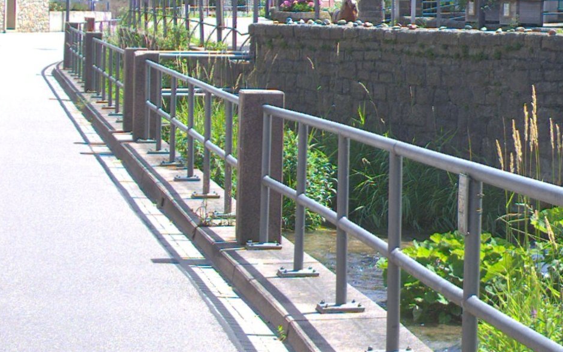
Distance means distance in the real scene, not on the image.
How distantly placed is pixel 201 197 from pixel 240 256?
4.32 m

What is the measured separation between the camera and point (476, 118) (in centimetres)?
2243

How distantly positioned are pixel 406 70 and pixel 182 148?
2812 millimetres

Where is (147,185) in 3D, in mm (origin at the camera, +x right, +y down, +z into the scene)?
(-1370, 97, 21148)

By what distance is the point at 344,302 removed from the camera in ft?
38.3

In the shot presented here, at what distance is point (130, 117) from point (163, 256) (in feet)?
50.2

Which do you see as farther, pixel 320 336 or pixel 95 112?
pixel 95 112

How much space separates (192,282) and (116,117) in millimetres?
17407

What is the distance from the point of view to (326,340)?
405 inches

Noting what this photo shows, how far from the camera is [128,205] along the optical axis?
18.9 meters

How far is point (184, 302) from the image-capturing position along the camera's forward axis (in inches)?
483

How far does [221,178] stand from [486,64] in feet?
15.8

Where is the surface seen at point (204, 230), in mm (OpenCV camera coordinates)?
(-626, 442, 16905)

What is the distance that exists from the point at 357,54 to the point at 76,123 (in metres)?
7.13

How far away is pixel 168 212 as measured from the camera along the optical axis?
18.7 m

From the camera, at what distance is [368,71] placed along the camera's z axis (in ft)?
79.0

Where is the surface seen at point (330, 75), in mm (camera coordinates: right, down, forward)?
(591, -1217, 24858)

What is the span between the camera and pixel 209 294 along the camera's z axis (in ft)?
41.7

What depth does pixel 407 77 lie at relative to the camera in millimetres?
23440
